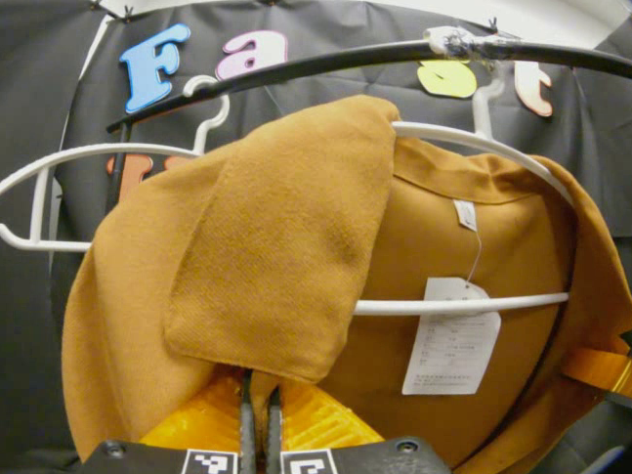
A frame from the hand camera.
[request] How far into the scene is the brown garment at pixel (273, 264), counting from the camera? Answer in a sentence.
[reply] The brown garment at pixel (273, 264) is at a depth of 91 mm.
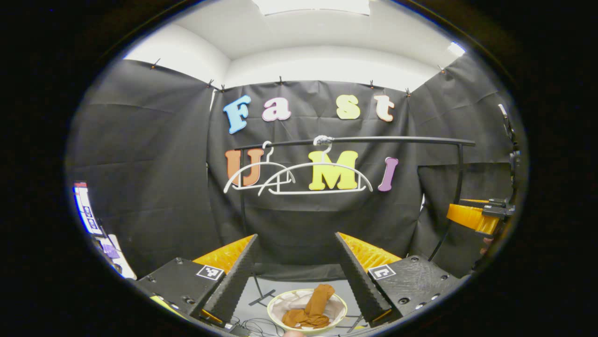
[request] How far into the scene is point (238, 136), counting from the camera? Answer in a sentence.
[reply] Point (238, 136) is at a depth of 1061 mm.
